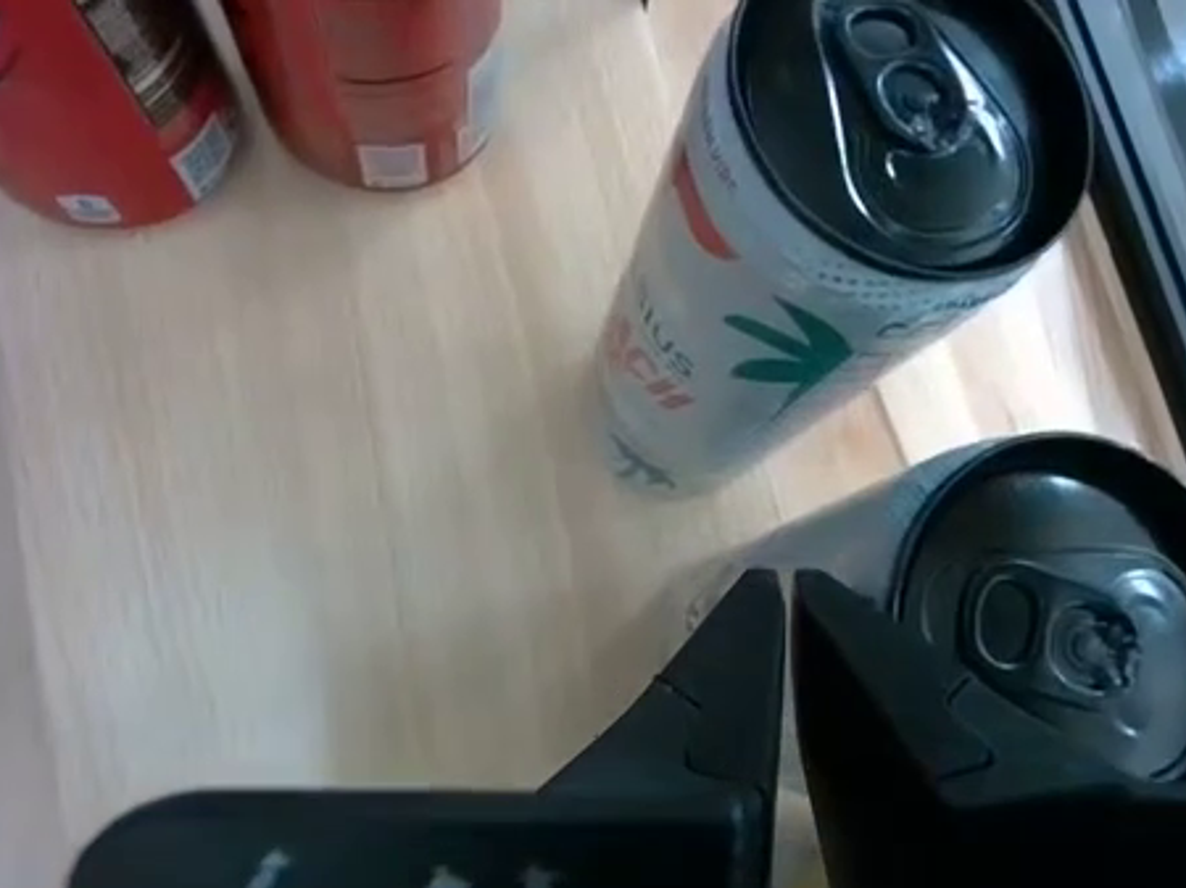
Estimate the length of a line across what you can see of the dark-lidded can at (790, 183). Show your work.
Physical span ≈ 5.1 cm
Opposite edges: (705, 60), (908, 355)
Span in the image = sqrt((908 - 705)^2 + (355 - 60)^2) = 358 px
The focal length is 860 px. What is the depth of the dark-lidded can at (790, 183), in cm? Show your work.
Distance from the camera = focal length * physical span / span in the image = 860 * 5.1 / 358 = 12.3 cm
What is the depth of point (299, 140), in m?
0.228
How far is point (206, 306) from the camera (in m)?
0.232
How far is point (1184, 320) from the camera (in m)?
0.357
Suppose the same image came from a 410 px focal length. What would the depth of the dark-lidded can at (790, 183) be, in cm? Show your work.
Distance from the camera = focal length * physical span / span in the image = 410 * 5.1 / 358 = 5.8 cm
